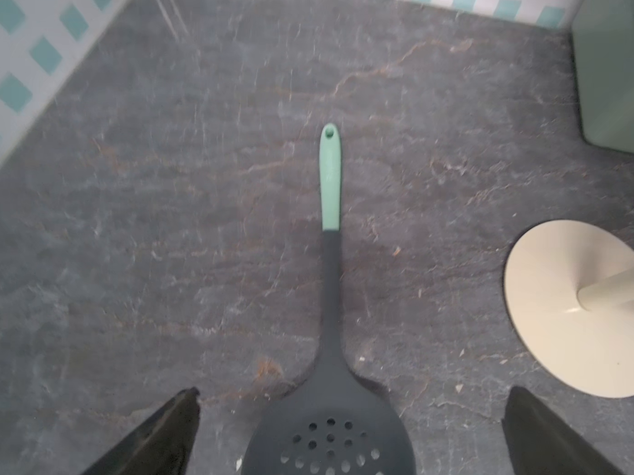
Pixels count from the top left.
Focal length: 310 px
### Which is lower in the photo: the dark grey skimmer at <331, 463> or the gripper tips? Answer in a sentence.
In the photo, the dark grey skimmer at <331, 463> appears lower than the gripper tips.

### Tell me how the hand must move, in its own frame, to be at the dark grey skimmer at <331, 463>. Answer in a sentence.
Move 1.3cm left, 13.1cm down and 5.5cm forward.

